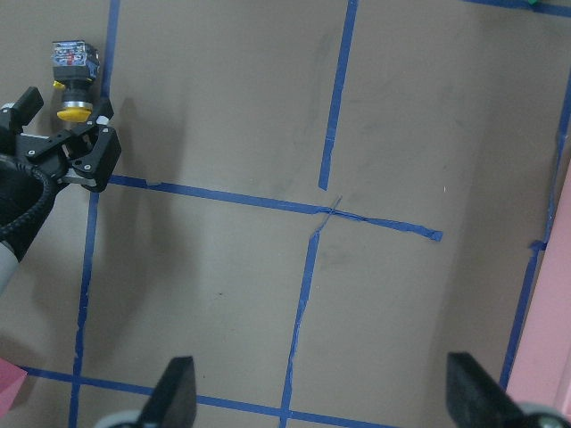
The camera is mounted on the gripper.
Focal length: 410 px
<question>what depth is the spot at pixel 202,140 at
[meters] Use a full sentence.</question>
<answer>Along the camera's viewing axis, the spot at pixel 202,140 is 0.438 meters out.</answer>
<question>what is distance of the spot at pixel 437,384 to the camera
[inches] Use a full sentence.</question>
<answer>In this image, the depth of the spot at pixel 437,384 is roughly 18.3 inches.</answer>
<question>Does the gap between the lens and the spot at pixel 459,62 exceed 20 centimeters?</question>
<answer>yes</answer>
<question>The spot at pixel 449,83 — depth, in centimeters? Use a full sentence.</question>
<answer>The spot at pixel 449,83 has a depth from the camera of 42.5 centimeters.</answer>
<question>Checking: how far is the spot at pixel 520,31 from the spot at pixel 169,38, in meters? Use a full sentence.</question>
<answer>As the crow flies, the spot at pixel 520,31 to the spot at pixel 169,38 is 0.358 meters.</answer>
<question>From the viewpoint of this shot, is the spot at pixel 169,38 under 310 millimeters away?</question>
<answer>no</answer>
